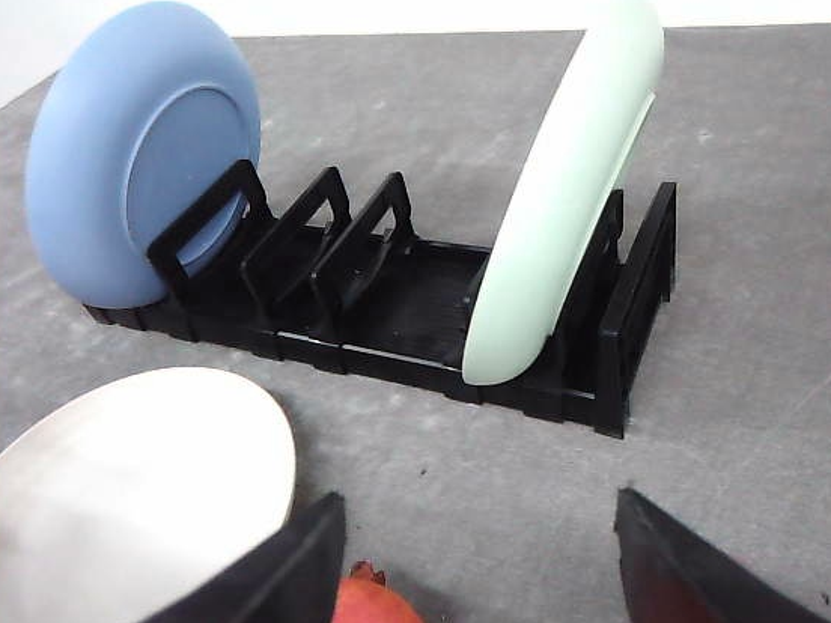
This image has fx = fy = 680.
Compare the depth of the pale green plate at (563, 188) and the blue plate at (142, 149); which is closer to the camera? The pale green plate.
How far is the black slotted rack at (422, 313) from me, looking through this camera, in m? 0.443 metres.
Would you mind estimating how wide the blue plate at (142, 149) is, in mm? 110 millimetres.
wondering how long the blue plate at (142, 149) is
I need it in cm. 18.0 centimetres.
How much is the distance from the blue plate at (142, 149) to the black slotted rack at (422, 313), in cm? 18.6 centimetres.
